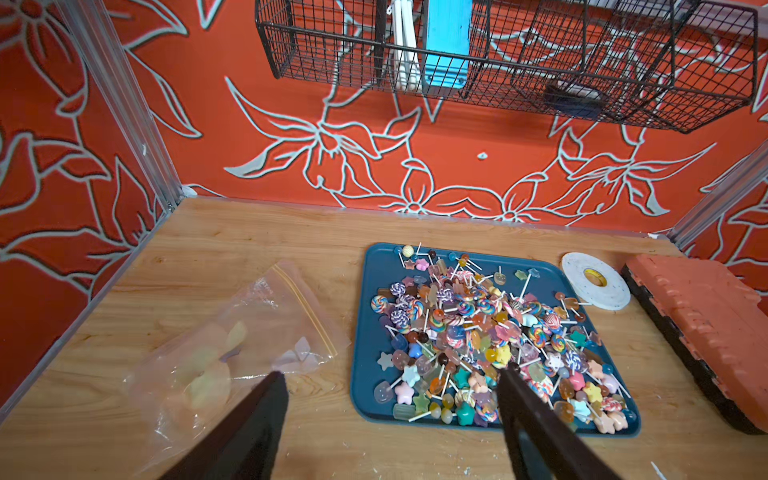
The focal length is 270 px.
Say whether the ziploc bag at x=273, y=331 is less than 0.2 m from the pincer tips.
nope
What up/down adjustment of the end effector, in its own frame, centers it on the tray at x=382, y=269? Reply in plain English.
The gripper should go 0.180 m down.
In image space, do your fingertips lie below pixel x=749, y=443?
Nope.
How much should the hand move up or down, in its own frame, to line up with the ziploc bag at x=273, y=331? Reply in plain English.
Shift 0.182 m down.
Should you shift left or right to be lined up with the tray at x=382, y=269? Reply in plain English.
Should be left.
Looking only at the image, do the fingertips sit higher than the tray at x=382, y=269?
Nope.
